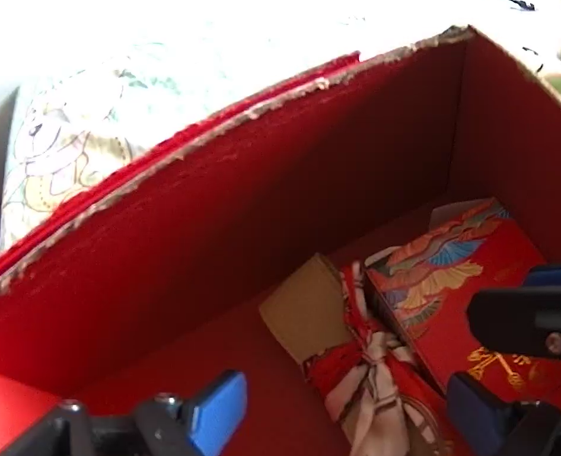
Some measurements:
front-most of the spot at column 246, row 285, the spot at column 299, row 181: the spot at column 299, row 181
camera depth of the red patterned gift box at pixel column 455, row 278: 21.0 cm
